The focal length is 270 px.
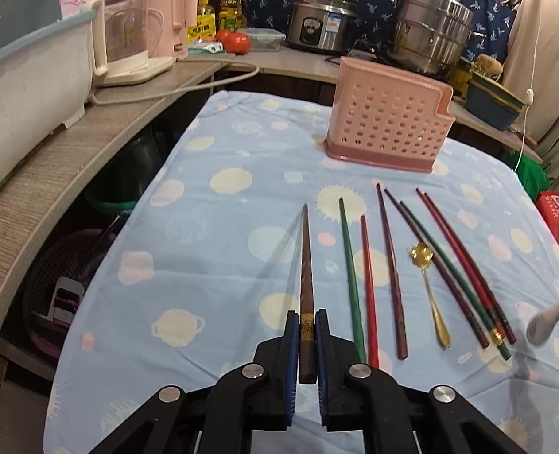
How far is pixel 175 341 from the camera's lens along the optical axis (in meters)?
0.19

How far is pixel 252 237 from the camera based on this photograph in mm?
274

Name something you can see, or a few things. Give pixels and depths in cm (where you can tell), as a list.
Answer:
- gold spoon (428, 282): 24.9 cm
- table (200, 243): 26.5 cm
- dark brown chopstick (304, 265)
- pink utensil holder (388, 114): 33.2 cm

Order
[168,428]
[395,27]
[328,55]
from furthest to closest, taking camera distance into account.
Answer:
[328,55], [395,27], [168,428]

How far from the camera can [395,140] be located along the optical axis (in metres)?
0.36

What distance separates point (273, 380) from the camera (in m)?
0.07

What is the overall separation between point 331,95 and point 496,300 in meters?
0.71

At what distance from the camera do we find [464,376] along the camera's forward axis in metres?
0.18

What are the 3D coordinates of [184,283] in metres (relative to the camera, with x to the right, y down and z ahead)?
(-0.086, 0.049, 0.232)

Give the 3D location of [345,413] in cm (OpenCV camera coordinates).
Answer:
(1.6, 4.8, 5.7)

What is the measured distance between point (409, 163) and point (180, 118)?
57.8cm

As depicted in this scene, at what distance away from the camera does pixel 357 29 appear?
3.184ft

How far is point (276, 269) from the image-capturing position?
0.818ft

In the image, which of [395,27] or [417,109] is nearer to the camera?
[417,109]

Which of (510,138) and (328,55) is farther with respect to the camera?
(328,55)

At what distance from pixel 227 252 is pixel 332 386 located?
0.20 meters

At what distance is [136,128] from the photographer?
0.33 meters

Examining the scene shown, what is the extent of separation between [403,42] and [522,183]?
697mm
